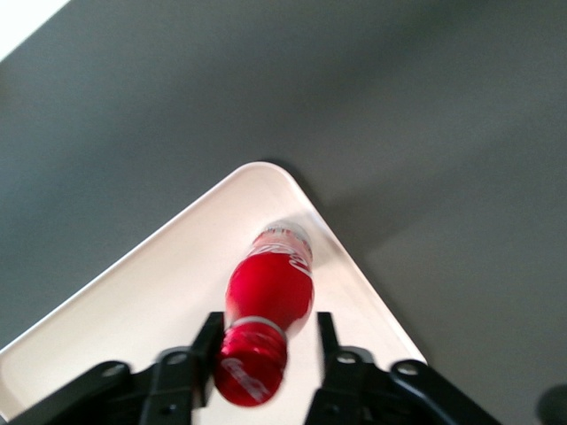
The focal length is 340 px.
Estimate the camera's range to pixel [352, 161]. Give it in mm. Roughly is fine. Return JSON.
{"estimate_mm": 288}
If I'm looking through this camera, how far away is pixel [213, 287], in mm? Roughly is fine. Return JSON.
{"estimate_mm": 307}
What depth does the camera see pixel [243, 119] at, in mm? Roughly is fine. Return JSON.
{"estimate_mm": 288}
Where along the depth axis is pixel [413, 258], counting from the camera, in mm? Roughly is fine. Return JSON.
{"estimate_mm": 298}
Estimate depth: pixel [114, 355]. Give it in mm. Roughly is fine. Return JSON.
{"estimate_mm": 321}
